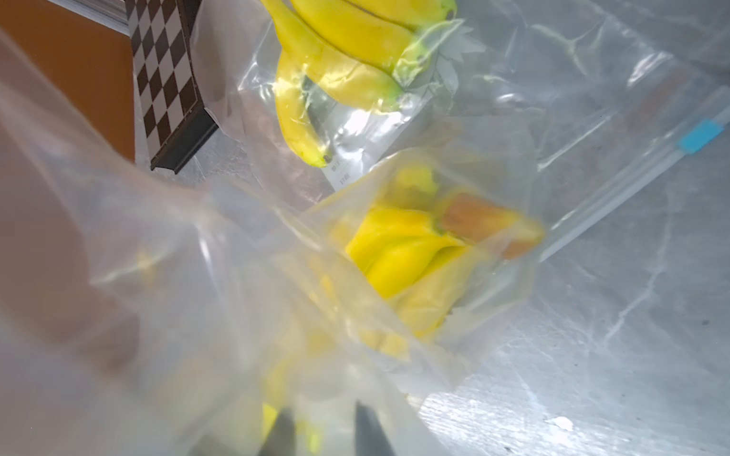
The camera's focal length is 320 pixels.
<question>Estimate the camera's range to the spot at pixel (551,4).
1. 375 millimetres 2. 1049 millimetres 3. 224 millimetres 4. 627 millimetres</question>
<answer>3</answer>
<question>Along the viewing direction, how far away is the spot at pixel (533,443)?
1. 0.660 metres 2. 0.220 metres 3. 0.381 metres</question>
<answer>2</answer>
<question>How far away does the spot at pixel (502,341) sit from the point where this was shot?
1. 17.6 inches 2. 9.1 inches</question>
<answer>2</answer>
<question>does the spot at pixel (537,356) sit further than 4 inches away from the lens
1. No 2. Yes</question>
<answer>2</answer>
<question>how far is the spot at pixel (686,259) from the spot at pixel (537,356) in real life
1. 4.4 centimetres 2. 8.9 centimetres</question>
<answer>2</answer>
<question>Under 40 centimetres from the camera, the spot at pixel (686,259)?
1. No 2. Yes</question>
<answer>2</answer>
